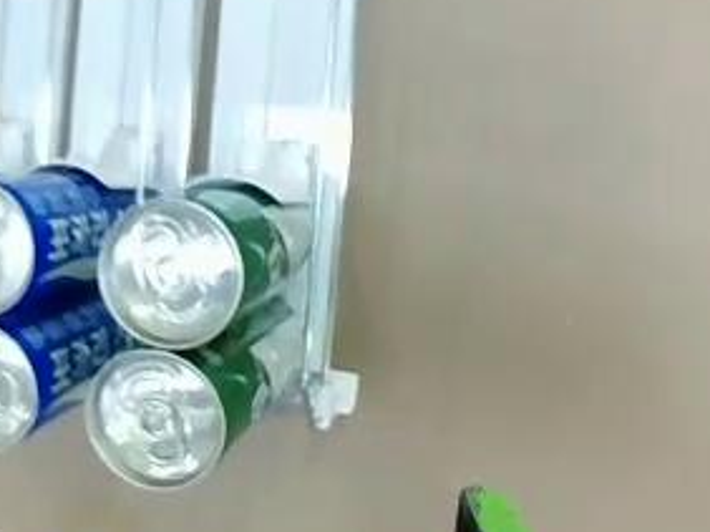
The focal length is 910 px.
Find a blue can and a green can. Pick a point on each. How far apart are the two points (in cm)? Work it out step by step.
Blue can: at (3, 243), depth ~ 32.7 cm
Green can: at (192, 260), depth ~ 30.5 cm
Offset in the image plane ~ 7.0 cm
Depth offset = 32.7 - 30.5 = 2.2 cm
Distance = sqrt(offset in the image plane**2 + depth offset**2) = sqrt(7.0**2 + 2.2**2) = 7.3 cm
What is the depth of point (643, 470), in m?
0.397
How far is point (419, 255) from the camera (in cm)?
42.2
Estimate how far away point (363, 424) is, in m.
0.437
